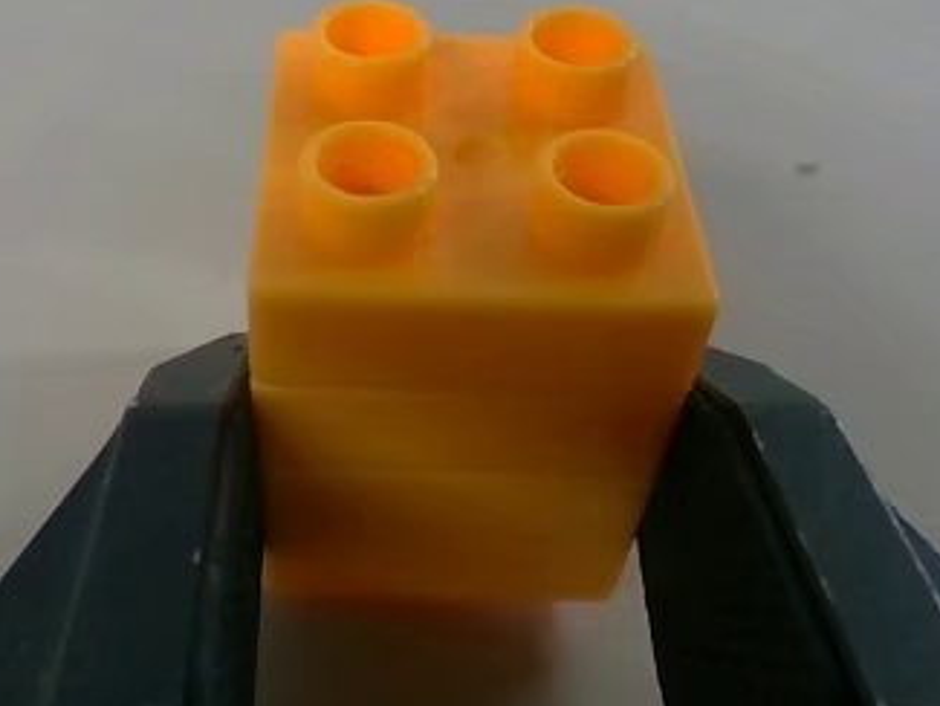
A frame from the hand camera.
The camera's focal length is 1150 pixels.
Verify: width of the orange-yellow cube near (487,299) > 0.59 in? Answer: Yes.
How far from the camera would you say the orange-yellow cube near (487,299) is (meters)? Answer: 0.075 m.
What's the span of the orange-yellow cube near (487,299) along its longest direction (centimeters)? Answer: 4.8 cm.
